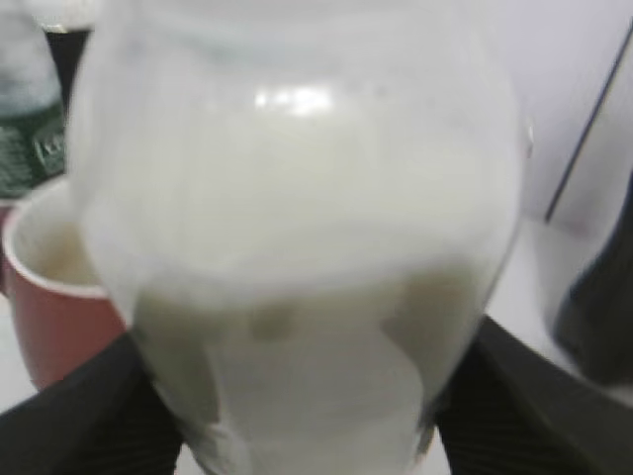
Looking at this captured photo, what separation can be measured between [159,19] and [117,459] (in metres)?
0.271

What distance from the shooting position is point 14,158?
26.8 cm

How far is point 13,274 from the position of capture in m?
0.159

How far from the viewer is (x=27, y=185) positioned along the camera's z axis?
0.279 m

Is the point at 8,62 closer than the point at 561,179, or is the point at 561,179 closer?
the point at 8,62

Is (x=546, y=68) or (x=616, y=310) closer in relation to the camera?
(x=616, y=310)

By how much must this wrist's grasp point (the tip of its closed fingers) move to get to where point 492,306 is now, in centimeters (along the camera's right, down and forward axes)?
(10.0, 2.4, 15.7)

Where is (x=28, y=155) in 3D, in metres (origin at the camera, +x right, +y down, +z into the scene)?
(-0.160, -0.035, 0.270)

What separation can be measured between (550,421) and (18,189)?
296 mm

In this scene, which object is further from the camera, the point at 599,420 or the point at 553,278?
the point at 553,278

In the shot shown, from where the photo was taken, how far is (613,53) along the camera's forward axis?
0.295 metres

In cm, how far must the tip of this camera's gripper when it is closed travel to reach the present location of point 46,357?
10.9

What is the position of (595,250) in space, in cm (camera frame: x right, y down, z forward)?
(18.7, 2.1, 33.0)

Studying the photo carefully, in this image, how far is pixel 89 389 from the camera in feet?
0.245

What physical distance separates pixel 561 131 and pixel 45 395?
341 mm

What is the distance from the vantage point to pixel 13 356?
0.221 meters

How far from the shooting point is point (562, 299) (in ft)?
0.956

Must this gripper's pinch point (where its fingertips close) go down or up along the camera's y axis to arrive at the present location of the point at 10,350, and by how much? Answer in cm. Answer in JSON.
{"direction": "down", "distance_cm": 3.5}

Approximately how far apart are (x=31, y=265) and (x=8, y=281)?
0.014 meters

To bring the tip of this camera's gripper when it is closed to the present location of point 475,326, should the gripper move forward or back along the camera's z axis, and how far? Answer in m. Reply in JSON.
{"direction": "back", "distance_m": 0.026}

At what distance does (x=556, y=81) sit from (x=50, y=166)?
1.036 ft

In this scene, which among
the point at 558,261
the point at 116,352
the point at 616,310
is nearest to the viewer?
the point at 116,352

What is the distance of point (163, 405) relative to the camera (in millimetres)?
92

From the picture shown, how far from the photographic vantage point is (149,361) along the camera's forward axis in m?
0.086

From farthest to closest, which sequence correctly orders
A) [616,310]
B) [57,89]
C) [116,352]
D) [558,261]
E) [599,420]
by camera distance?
[558,261] → [57,89] → [616,310] → [116,352] → [599,420]

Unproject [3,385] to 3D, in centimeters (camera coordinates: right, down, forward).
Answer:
(-13.5, 7.1, 21.0)
